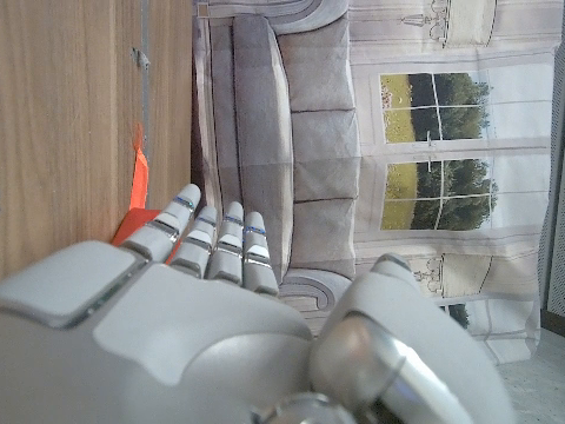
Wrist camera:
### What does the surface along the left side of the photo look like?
It is a brown surface with a wood-grain appearance.

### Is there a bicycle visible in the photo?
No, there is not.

### How far is the orange strip seen at [138, 177] from the point at [479, 41]? [millimetres] No need to be exact.
790 mm

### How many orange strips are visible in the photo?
There is one orange strip visible.

